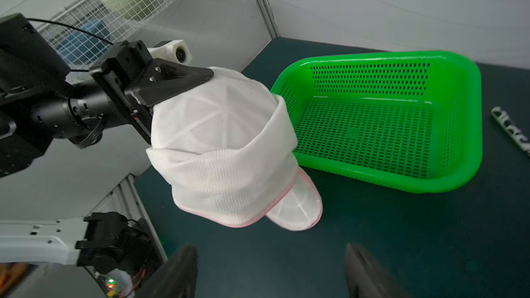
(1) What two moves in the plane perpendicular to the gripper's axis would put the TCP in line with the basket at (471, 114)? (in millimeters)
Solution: 295 millimeters to the right, 28 millimeters down.
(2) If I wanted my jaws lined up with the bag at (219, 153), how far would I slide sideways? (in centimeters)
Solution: 4.5 centimeters to the left.
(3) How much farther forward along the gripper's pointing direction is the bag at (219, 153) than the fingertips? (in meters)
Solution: 0.101 meters.
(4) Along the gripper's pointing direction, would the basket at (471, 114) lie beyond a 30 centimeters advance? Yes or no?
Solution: No.
